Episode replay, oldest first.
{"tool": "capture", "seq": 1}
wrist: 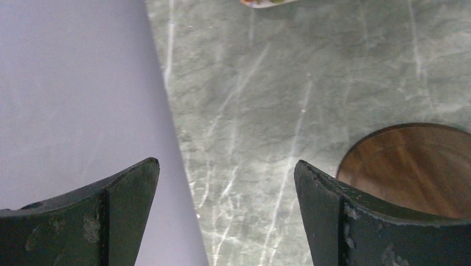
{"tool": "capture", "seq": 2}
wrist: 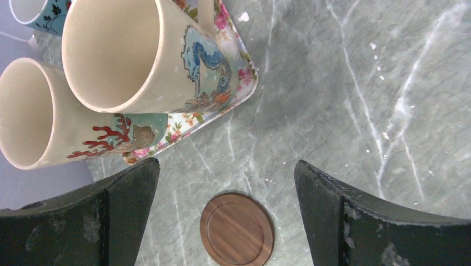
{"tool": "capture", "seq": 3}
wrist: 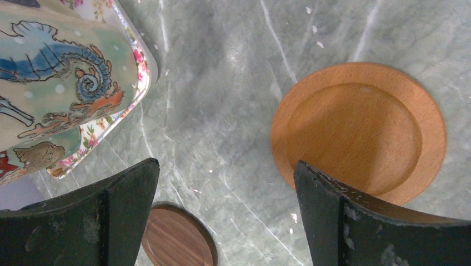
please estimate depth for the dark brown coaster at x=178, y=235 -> approx. 224 millimetres
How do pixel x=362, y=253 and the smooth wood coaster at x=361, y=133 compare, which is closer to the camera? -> pixel x=362, y=253
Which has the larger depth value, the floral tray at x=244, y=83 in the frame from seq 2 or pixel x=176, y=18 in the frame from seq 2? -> the floral tray at x=244, y=83 in the frame from seq 2
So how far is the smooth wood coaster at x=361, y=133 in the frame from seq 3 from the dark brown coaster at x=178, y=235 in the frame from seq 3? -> approx. 181 millimetres
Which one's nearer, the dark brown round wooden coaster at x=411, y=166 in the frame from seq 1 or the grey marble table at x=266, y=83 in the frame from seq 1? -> the dark brown round wooden coaster
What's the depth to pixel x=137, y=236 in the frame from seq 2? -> approx. 118 millimetres
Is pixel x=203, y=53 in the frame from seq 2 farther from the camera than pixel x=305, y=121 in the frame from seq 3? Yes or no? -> yes
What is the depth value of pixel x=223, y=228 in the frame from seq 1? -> approx. 236 millimetres
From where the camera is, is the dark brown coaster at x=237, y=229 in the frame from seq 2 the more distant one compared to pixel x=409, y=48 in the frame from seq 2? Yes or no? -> yes
